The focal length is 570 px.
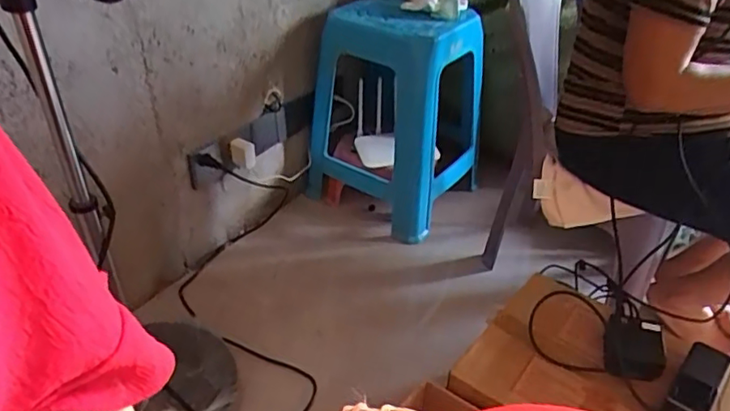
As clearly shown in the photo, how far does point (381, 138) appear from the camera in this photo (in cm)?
138.1

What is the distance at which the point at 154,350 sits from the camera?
32.9 cm

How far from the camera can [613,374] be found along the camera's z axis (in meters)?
0.834

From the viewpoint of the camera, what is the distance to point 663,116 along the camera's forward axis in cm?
88.4

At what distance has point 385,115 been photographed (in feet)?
4.416

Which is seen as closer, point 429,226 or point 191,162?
point 191,162

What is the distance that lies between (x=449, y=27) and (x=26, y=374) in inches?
44.59

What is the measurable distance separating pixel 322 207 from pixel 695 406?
3.061 feet

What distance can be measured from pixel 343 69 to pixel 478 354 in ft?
2.338

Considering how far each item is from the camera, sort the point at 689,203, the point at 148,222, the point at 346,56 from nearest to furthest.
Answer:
the point at 689,203 < the point at 148,222 < the point at 346,56

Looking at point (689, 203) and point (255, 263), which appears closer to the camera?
point (689, 203)

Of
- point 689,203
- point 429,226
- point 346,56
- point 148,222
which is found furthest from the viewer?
point 429,226

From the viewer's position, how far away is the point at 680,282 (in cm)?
110.5

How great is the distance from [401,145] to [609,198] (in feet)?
1.513

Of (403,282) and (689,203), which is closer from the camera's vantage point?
(689,203)

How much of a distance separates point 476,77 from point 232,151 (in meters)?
0.539

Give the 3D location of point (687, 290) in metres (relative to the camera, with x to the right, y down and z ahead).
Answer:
(0.623, 0.165, 1.084)

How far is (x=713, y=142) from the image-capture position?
0.949 metres

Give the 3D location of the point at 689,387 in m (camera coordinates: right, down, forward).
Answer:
(0.445, 0.249, 0.770)

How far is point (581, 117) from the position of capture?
98.0 cm

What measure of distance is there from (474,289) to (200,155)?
63.5 cm

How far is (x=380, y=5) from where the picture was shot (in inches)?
50.10

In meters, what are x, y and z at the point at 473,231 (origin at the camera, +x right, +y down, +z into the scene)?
(0.270, 0.065, 1.414)
